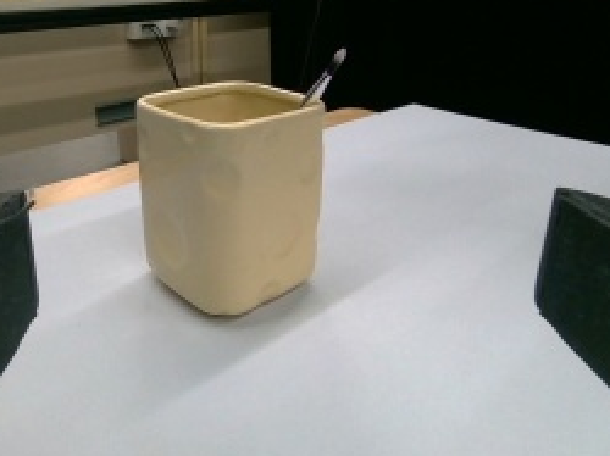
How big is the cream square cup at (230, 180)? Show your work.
True size ≈ 13.7 cm
Edges: (230, 81), (230, 313)
Size in pixels = 313 − 81 = 232 px
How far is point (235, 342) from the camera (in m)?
0.27
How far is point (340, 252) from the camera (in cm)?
35.1
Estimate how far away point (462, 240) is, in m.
0.36
